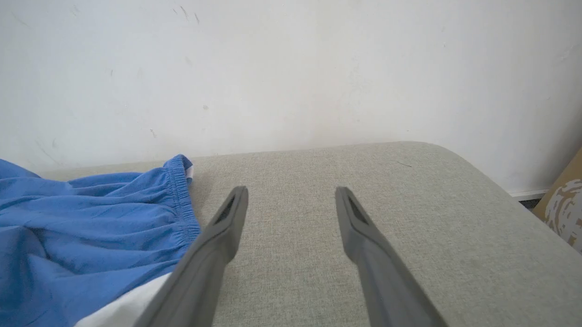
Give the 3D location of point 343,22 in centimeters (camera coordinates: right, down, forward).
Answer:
(8.7, -23.8, 38.2)

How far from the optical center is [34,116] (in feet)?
1.463

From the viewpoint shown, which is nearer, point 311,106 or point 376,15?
point 376,15

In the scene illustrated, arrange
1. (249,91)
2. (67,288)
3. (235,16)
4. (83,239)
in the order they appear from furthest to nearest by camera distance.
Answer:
(249,91)
(235,16)
(83,239)
(67,288)

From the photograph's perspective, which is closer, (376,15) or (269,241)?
(269,241)

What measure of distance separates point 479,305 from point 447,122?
450 mm

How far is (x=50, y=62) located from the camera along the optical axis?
0.390 meters

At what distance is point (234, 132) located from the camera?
494mm

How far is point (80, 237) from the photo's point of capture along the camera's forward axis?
194 millimetres

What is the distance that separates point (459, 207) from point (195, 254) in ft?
0.937

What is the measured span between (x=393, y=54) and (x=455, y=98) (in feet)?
0.589

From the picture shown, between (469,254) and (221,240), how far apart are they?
8.99 inches

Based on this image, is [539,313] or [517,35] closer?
[539,313]

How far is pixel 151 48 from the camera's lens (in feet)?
1.275

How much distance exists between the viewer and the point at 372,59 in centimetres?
42.1

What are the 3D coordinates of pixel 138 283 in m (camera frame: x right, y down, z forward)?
(-0.106, 0.083, 0.156)

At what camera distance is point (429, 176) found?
1.002ft

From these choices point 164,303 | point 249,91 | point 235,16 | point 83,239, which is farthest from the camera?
point 249,91

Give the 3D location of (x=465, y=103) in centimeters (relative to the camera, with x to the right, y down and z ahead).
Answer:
(37.4, -13.0, 48.4)

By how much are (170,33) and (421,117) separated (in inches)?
20.22

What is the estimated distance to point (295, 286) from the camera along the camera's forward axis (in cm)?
17.9

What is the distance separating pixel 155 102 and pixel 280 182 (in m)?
0.327

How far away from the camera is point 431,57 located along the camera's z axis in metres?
0.424
